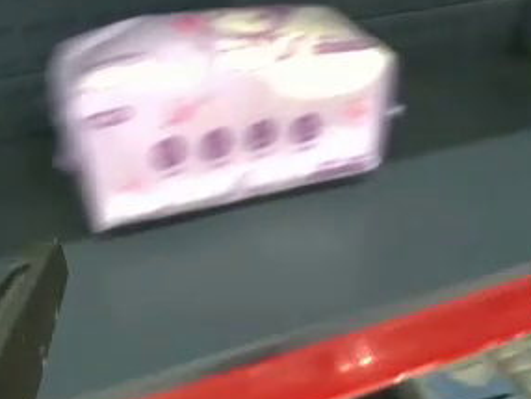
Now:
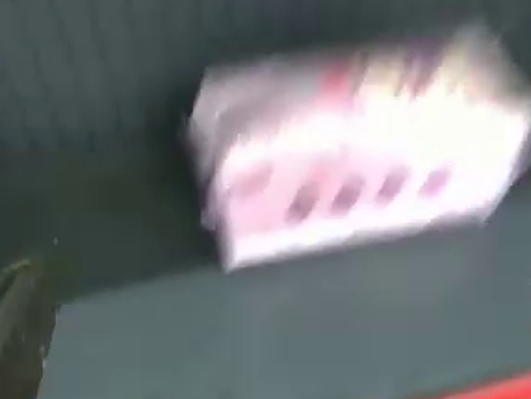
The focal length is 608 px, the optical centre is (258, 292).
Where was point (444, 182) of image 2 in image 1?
[316, 132]
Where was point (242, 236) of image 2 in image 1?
[110, 189]
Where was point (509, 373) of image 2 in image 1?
[402, 306]
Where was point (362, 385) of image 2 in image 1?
[247, 328]
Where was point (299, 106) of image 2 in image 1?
[158, 46]
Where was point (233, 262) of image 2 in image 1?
[103, 221]
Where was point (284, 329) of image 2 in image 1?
[162, 287]
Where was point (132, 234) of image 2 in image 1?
[1, 220]
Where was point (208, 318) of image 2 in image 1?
[79, 284]
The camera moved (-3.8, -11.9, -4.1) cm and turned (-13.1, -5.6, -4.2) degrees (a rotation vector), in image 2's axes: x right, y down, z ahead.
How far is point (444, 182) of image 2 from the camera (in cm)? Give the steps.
Same point in image 1: (316, 132)
Lens distortion: small
Corrected for the turn = (316, 132) rotated by (13.1, 5.6, 4.2) degrees = (404, -25)
Parallax in y = -25 - 182 = -207 px
Pixels from centre = -25 - 292 = -317 px
Depth = (focal length * move down - pixels from centre * move ahead) / parallax = (608 * (-11.9) - (-317) * (-4.1)) / (-207) = (-7235.2 - 1299.7) / (-207) = -8534.9 / (-207) = 41.2 cm
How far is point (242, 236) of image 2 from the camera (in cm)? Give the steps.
Same point in image 1: (110, 189)
Lens distortion: small
Corrected for the turn = (110, 189) rotated by (13.1, 5.6, 4.2) degrees = (177, 32)
Parallax in y = 32 - 236 = -204 px
Pixels from centre = 32 - 292 = -260 px
Depth = (focal length * move down - pixels from centre * move ahead) / parallax = (608 * (-11.9) - (-260) * (-4.1)) / (-204) = (-7235.2 - 1066) / (-204) = -8301.2 / (-204) = 40.7 cm
